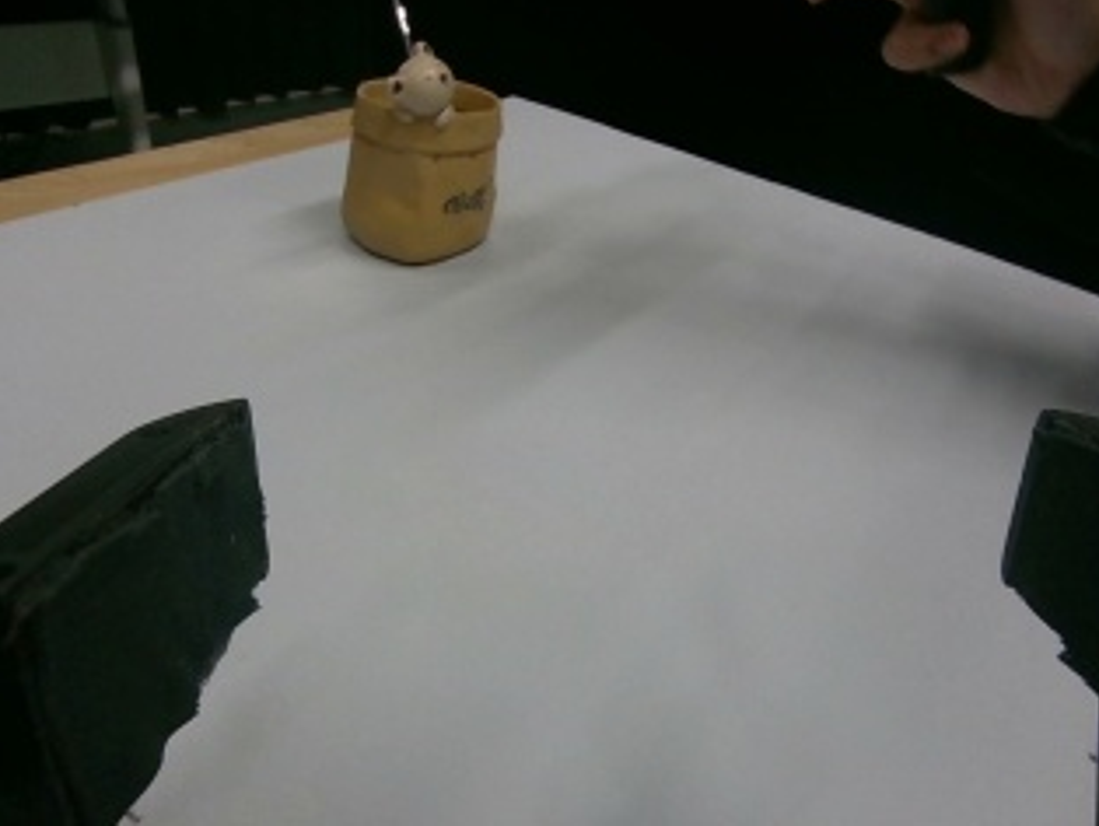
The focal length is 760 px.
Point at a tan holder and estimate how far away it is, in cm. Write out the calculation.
Pixel: (421, 166)
Opposite edges: (349, 168), (492, 176)
Apparent span = sqrt((492 - 349)^2 + (176 - 168)^2) = 143 px
Actual span: about 7.4 cm
Depth = focal length * actual span / apparent span = 760 * 7.4 / 143 = 39.3 cm
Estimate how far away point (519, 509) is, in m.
0.27
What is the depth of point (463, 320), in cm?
36.7
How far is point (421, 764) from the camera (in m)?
0.19
